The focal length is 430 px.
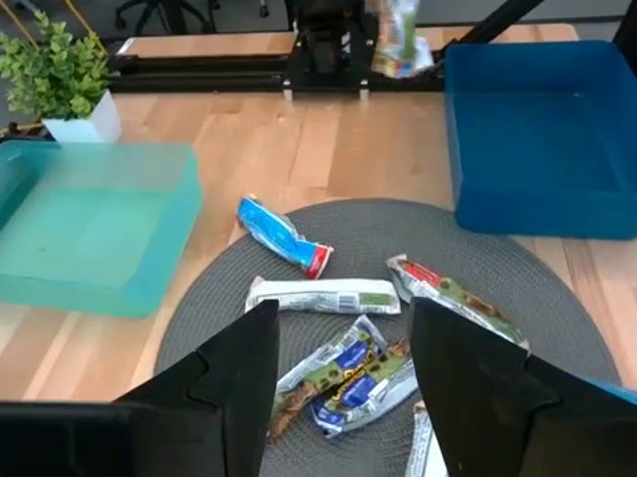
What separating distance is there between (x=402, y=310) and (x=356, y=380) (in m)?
0.09

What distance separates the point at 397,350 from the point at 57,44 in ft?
1.56

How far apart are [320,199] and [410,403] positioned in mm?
237

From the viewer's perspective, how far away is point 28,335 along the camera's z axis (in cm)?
39.8

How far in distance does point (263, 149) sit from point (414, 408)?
0.36 metres

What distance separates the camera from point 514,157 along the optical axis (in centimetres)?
50.2

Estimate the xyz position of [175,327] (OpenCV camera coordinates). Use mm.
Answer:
(-133, 84, 392)

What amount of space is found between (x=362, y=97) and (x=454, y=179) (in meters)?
0.21

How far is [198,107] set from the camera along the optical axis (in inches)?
24.34

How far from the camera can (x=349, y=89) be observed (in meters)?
0.59

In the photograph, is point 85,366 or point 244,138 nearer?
point 85,366

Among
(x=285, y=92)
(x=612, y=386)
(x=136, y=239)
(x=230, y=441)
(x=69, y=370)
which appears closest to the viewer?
(x=230, y=441)

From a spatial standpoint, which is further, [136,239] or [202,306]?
[136,239]

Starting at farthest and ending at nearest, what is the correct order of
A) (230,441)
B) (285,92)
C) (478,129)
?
(285,92) → (478,129) → (230,441)

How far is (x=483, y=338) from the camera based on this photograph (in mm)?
80

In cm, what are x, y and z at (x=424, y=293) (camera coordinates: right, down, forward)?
(8.9, 4.7, 37.1)

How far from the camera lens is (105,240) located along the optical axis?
468 millimetres

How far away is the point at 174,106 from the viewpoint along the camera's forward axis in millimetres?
626

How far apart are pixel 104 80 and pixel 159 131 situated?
96mm

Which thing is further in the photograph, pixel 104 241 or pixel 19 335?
pixel 104 241

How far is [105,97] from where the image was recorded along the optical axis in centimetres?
53.7

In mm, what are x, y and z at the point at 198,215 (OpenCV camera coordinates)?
(-137, -26, 483)

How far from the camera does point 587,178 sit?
47.4 cm
